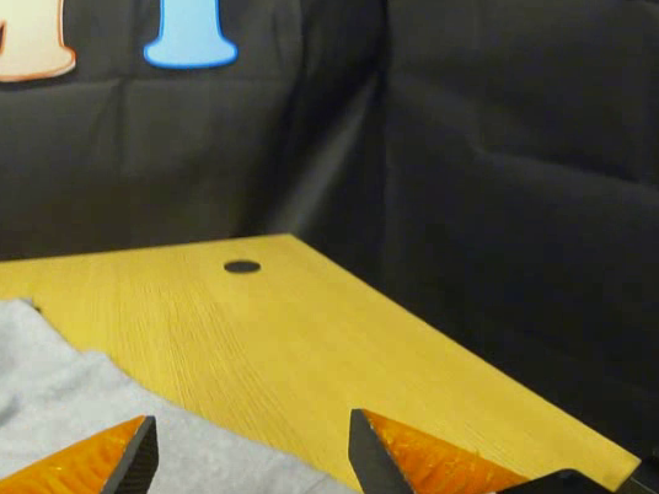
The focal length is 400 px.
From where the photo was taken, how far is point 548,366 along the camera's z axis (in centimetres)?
62.4

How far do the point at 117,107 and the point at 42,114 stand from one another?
136mm

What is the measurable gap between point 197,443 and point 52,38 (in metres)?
0.714

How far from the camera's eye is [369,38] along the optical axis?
808mm

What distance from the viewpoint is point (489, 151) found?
27.24 inches

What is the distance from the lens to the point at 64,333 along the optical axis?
0.341 meters

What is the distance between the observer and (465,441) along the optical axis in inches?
9.97

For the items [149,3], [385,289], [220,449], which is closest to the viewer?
[220,449]

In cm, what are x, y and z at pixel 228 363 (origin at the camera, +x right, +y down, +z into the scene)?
(-9.0, 12.3, 34.4)

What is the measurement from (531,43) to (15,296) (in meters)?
0.954

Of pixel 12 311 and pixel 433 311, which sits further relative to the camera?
pixel 433 311

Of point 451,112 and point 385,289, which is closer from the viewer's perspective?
point 451,112

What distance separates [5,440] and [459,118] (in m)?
0.866

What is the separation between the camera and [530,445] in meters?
0.242

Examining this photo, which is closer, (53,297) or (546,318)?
(53,297)

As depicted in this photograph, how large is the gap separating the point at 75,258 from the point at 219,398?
0.464 metres

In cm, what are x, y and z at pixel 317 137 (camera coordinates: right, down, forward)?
(-1.8, -26.5, 81.6)

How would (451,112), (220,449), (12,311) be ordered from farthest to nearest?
(451,112), (12,311), (220,449)

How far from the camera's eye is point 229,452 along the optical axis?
0.227 meters

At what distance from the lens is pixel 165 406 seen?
0.260m

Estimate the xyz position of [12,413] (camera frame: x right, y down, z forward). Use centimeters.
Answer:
(-23.3, 15.1, 20.4)

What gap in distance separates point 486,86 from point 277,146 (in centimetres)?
44.4

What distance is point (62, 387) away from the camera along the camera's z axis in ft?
0.821
